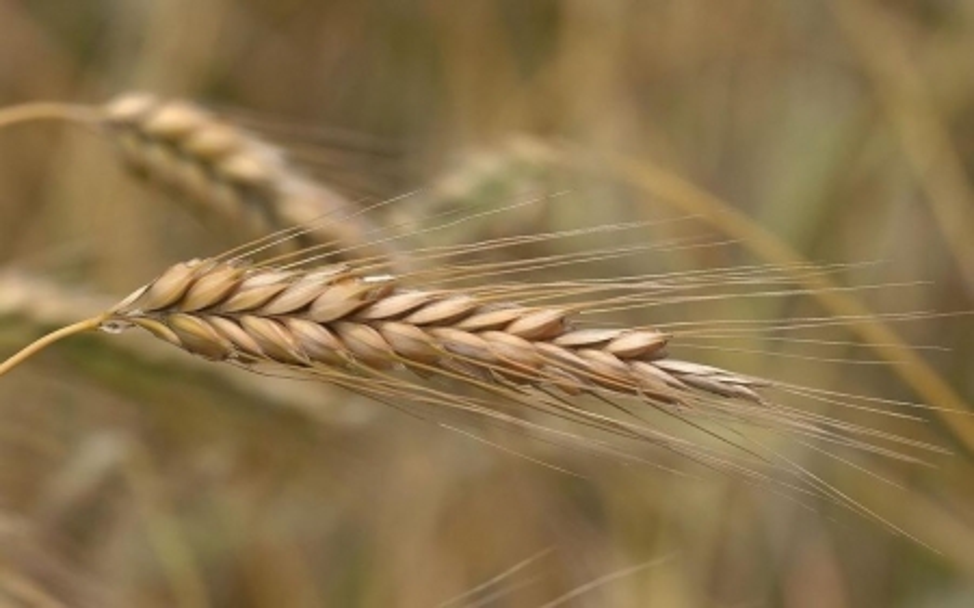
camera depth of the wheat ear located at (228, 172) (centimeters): 40
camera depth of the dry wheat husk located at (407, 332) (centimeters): 30
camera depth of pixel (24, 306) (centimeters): 40
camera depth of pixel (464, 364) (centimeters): 30
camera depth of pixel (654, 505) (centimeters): 46
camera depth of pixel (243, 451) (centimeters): 50
